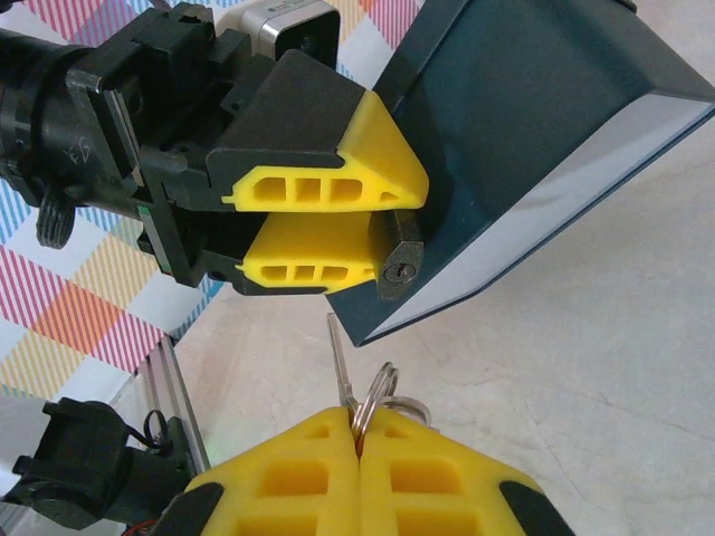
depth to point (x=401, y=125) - 17.3 cm
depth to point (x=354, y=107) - 13.8 cm
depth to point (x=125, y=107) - 11.9 cm
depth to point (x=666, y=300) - 24.5 cm
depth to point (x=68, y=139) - 14.4 cm
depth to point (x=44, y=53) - 15.0 cm
